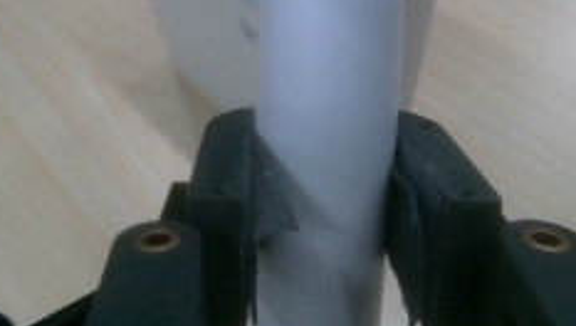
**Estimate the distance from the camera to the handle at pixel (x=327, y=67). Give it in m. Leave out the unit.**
0.084

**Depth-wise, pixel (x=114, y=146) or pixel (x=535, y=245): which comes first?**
pixel (x=535, y=245)

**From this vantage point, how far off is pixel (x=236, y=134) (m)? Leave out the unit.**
0.093

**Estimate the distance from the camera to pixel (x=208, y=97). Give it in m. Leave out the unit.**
0.306

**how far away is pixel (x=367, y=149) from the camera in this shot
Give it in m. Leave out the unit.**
0.089

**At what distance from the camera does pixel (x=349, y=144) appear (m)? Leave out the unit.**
0.087

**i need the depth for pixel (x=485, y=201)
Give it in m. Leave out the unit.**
0.075

